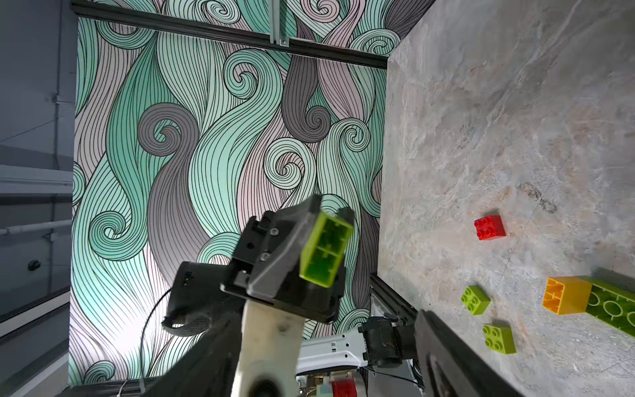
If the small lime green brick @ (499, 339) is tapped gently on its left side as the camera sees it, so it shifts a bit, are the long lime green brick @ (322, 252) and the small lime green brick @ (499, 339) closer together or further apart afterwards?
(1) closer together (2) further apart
2
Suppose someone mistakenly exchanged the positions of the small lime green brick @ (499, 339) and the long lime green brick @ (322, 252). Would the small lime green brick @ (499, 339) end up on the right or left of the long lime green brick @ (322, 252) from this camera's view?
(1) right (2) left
2
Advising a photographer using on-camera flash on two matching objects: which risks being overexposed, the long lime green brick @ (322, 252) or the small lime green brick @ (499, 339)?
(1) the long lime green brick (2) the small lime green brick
1
